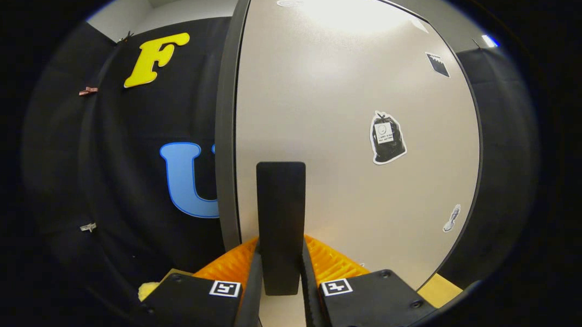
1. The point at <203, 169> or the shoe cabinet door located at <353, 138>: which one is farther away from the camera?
the point at <203, 169>
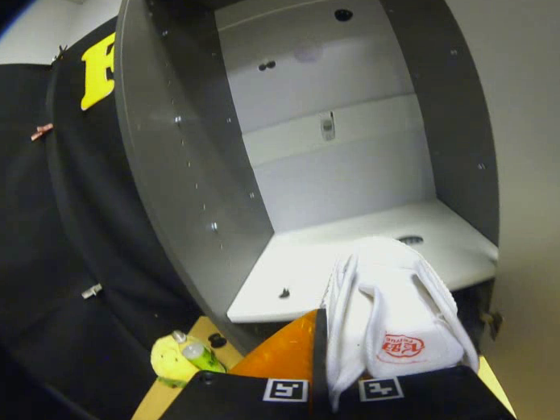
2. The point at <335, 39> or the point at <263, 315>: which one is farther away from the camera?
the point at <335, 39>
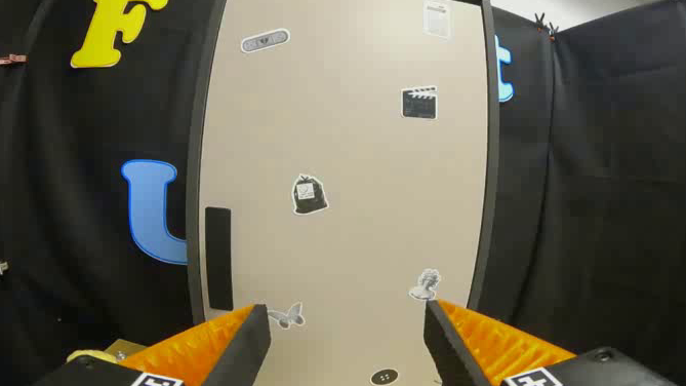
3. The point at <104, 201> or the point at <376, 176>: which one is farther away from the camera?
the point at <104, 201>
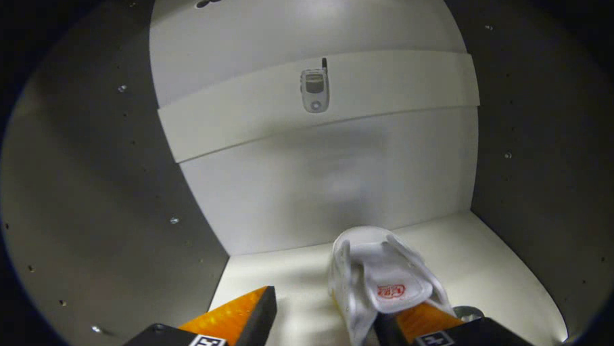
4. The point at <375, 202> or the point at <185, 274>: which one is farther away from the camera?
the point at <375, 202>
